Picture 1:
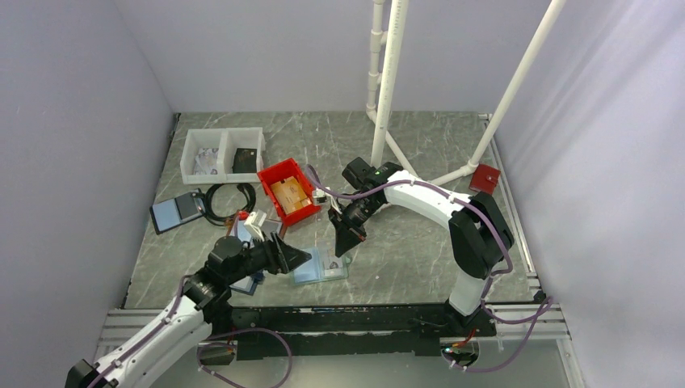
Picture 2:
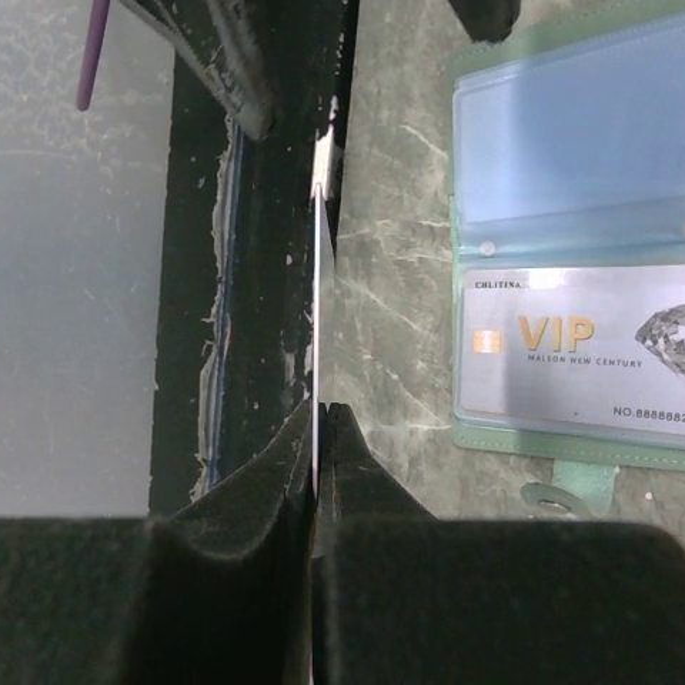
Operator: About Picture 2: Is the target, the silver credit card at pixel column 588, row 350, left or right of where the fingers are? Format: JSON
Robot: {"value": "right"}
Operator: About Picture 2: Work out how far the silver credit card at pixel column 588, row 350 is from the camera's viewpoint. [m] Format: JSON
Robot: {"value_m": 0.216}
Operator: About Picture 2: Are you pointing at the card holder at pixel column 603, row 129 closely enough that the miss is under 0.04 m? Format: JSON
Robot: {"value": false}
